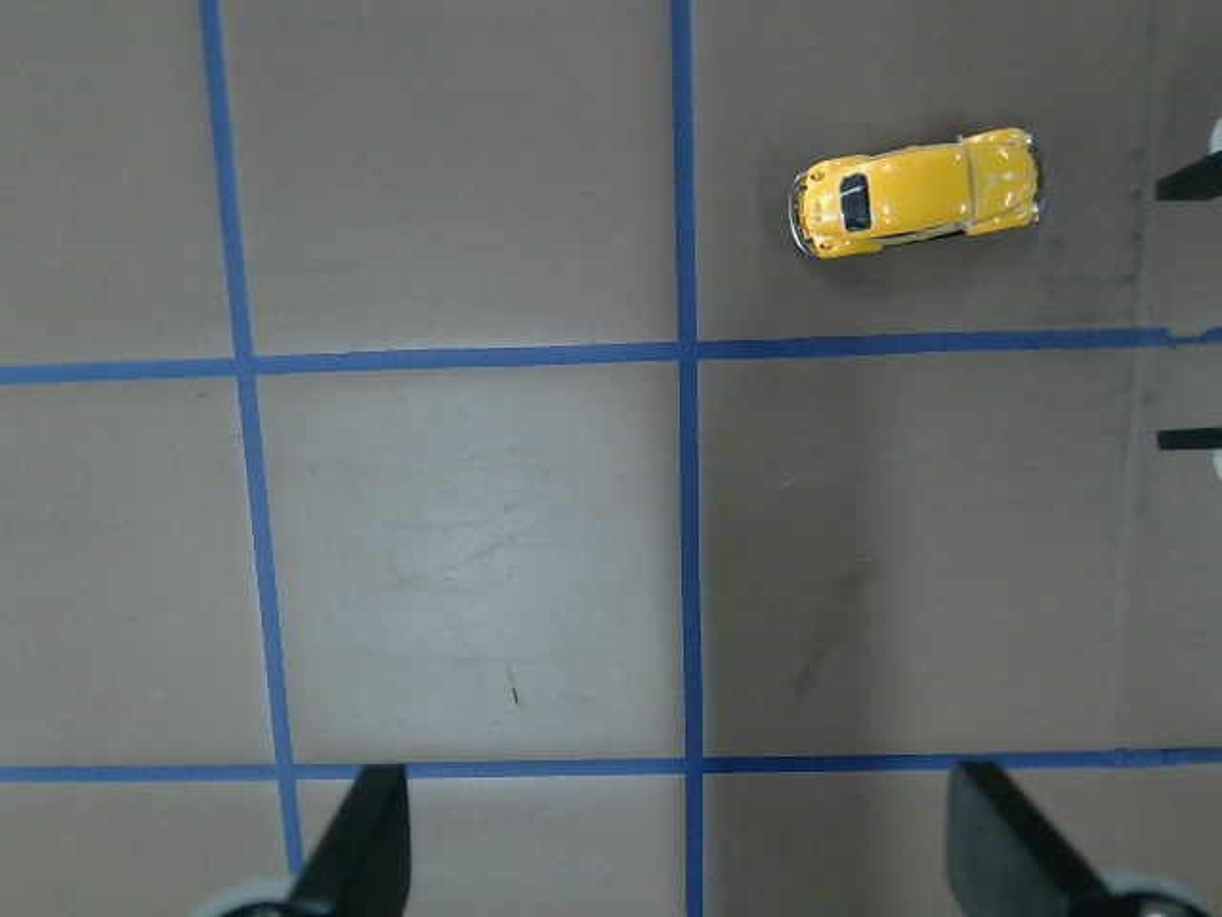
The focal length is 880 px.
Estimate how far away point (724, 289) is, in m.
0.465
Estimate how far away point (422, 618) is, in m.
0.501
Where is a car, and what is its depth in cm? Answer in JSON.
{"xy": [974, 186], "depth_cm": 41.2}
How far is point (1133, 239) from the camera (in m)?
0.456
